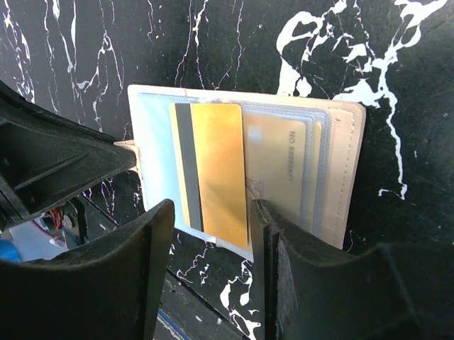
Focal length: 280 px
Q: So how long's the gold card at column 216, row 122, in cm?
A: 8.5cm
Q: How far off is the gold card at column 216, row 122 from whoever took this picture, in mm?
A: 155mm
